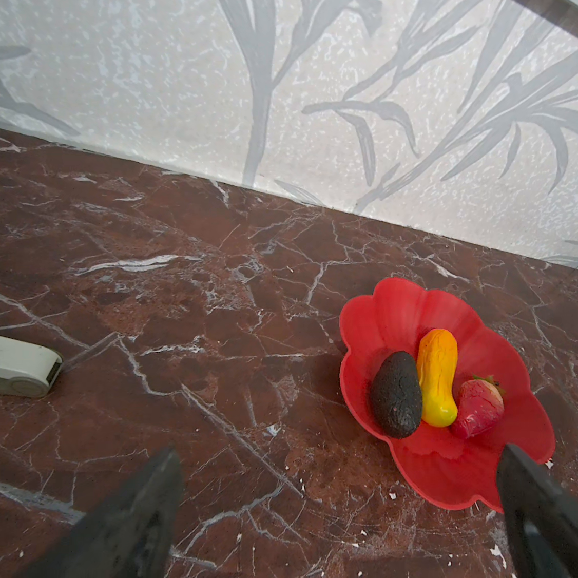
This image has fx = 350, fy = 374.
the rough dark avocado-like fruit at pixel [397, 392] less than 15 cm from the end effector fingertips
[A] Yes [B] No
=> B
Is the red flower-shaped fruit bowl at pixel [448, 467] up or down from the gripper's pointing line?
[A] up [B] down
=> B
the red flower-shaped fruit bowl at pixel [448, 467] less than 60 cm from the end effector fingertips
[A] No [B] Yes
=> B
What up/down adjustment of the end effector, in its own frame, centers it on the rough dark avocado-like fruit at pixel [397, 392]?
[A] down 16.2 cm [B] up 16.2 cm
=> A
